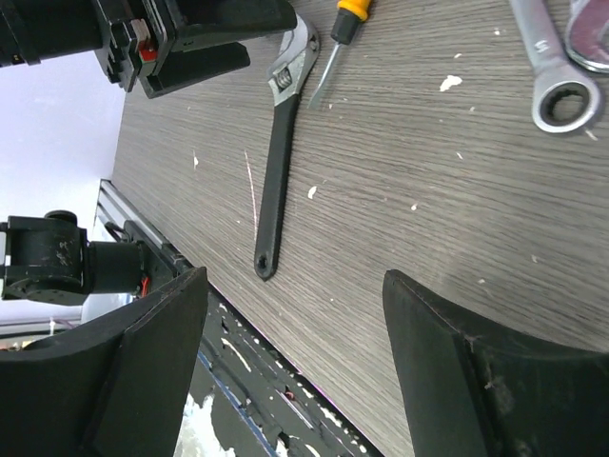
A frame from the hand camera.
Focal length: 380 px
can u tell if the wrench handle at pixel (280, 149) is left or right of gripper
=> left
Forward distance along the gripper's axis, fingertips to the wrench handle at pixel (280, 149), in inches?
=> approximately 5.5 inches
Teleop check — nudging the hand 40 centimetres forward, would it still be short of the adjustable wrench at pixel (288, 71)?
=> no
